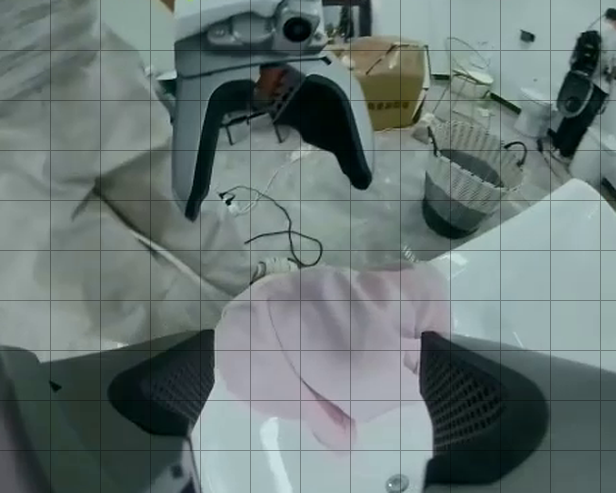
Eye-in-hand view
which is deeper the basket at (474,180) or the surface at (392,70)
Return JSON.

{"estimate": "surface at (392,70)"}

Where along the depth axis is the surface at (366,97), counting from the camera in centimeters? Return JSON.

{"estimate_cm": 117.4}

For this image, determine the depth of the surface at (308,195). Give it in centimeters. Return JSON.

{"estimate_cm": 114.5}

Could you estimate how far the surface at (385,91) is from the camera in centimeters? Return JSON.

{"estimate_cm": 114.6}

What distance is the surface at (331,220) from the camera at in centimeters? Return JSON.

{"estimate_cm": 102.6}

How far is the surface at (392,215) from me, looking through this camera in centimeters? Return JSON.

{"estimate_cm": 99.9}

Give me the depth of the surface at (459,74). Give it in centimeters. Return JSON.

{"estimate_cm": 111.0}

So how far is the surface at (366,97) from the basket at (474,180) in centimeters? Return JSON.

{"estimate_cm": 105.3}

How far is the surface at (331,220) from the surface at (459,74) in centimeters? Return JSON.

{"estimate_cm": 171.5}

